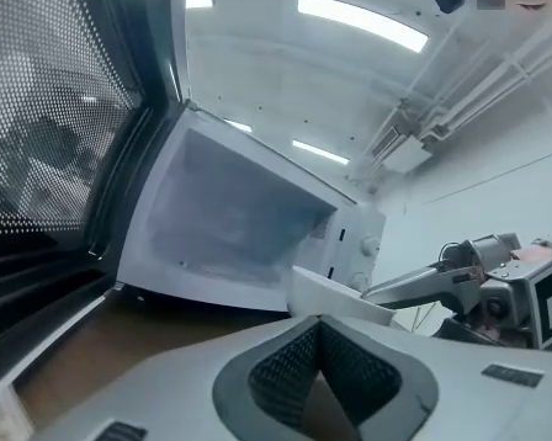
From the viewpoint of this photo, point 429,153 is 83.6 inches away.
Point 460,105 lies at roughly 46.2 inches from the camera.
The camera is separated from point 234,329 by 8.8 inches.
